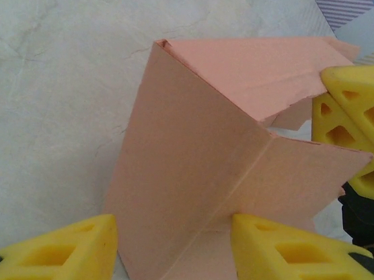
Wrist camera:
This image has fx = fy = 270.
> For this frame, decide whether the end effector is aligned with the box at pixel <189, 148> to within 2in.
Yes
